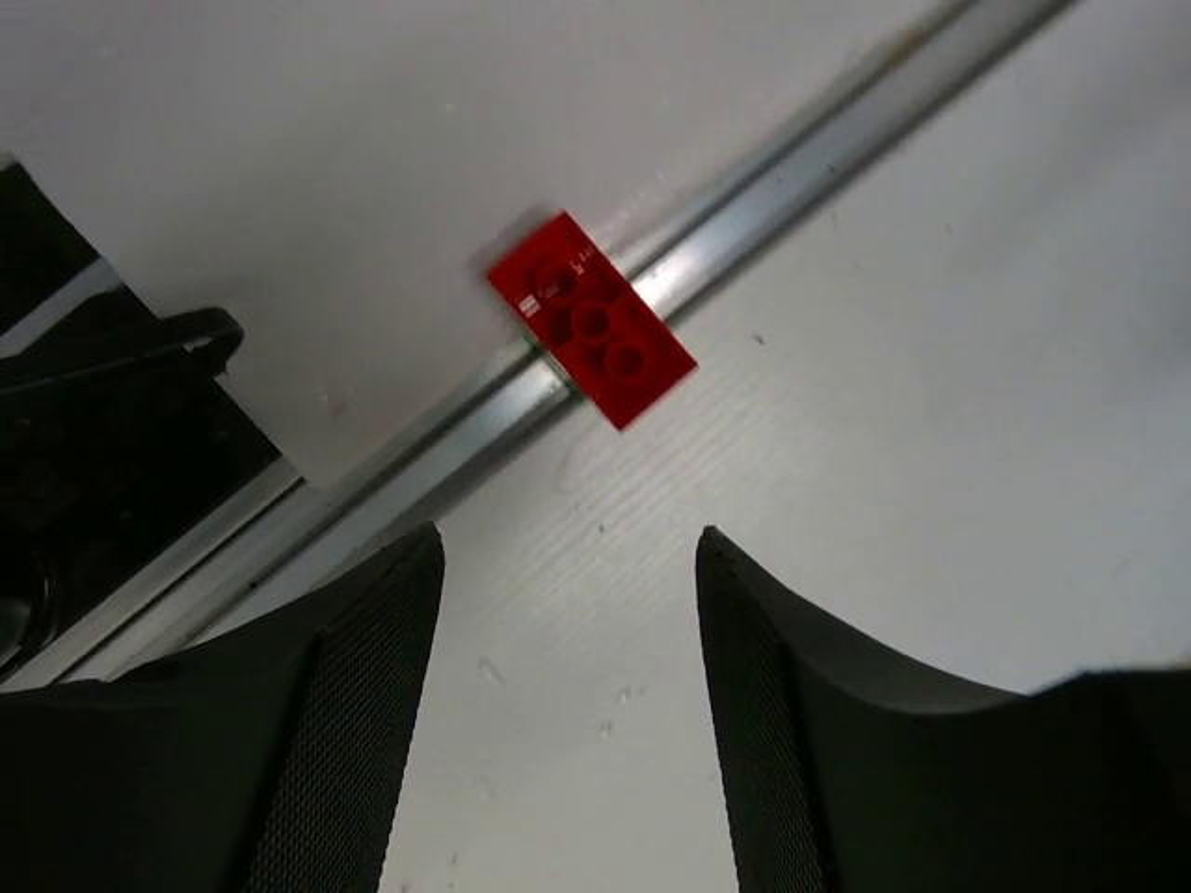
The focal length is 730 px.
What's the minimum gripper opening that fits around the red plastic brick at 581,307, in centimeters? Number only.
3.2

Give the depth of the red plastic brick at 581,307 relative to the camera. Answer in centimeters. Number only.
22.0

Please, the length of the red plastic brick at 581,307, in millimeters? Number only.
62

